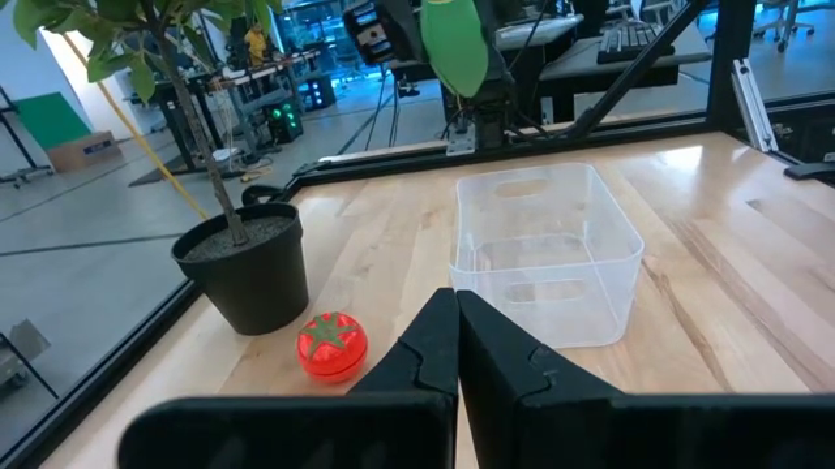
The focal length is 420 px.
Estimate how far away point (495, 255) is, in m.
0.464
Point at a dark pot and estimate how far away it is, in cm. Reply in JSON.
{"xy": [253, 282], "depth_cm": 37.6}
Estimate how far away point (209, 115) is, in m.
4.207
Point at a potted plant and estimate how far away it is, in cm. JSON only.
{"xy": [239, 252], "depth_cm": 35.7}
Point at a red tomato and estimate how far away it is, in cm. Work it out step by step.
Position in the image: (332, 344)
Endpoints: (298, 347), (367, 347)
Apparent size = 367 - 298 = 69 px
Actual size ≈ 5.3 cm
Depth = focal length × actual size / apparent size = 420 × 5.3 / 69 = 32.3 cm
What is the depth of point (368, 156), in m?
0.841
